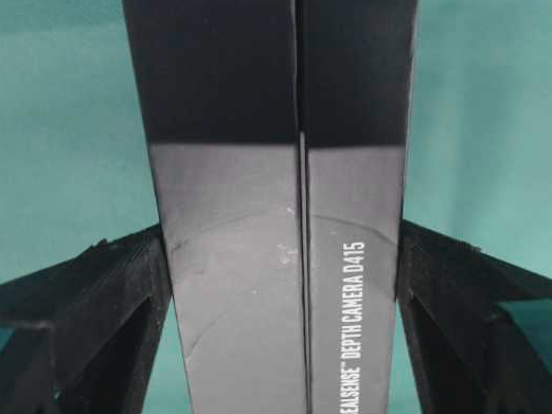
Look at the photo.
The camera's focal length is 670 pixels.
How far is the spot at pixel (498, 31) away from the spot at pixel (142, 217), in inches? 6.3 inches
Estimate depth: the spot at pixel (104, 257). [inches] 5.3 inches
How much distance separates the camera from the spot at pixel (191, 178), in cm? 14.7 centimeters
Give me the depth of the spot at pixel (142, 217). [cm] 28.1 centimeters
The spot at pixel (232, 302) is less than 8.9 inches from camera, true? Yes
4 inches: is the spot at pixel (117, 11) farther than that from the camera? Yes
